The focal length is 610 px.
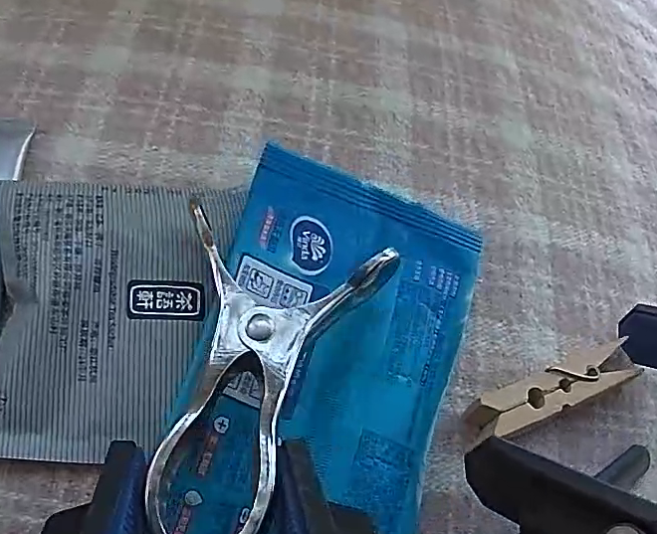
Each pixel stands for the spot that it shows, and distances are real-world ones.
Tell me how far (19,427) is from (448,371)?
0.339ft

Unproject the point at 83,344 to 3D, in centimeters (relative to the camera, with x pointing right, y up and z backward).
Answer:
(-5.5, -1.8, -13.0)

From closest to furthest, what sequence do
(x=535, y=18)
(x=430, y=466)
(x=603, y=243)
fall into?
1. (x=430, y=466)
2. (x=603, y=243)
3. (x=535, y=18)

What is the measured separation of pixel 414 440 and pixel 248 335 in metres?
0.047

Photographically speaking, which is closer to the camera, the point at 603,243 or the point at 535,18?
the point at 603,243

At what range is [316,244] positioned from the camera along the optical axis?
0.153 meters

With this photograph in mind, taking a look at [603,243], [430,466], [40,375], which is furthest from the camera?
[603,243]

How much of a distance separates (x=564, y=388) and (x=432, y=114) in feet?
0.323

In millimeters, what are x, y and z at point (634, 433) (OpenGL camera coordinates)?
(97, -49, -168)

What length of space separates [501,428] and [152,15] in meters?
0.171

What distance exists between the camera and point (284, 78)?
193 mm

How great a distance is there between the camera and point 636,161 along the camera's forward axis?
22.5 centimetres

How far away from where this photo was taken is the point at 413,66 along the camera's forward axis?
0.694 ft

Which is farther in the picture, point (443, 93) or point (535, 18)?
point (535, 18)

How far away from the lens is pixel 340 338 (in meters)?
0.145

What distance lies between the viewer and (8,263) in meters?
0.132

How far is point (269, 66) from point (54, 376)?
0.399 ft

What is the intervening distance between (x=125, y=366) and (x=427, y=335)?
0.074m

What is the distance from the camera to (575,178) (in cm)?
20.8

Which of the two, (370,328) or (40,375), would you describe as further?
(370,328)

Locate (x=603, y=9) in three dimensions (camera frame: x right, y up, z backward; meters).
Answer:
(0.150, 0.134, -0.279)

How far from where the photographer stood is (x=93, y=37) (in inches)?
7.17

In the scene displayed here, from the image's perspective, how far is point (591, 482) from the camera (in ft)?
0.367
